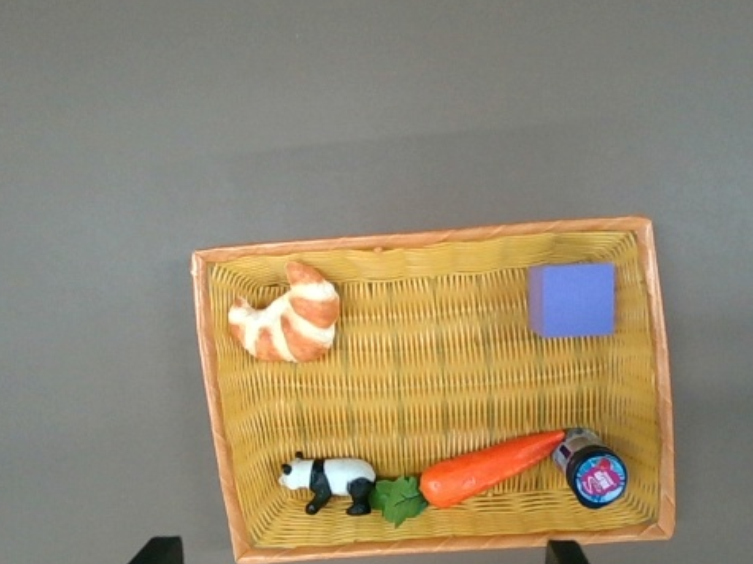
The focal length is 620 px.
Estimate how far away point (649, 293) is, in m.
0.521
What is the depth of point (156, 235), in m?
0.590
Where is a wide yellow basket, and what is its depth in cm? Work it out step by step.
Position in the image: (435, 373)
Edge pixels: (209, 410), (668, 375)
Apparent size = √((668 − 209)² + (410 − 375)²) = 460 px
Real size ≈ 39.8 cm
Distance from the camera = focal length × real size / apparent size = 620 × 39.8 / 460 = 53.6 cm
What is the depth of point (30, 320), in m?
0.600
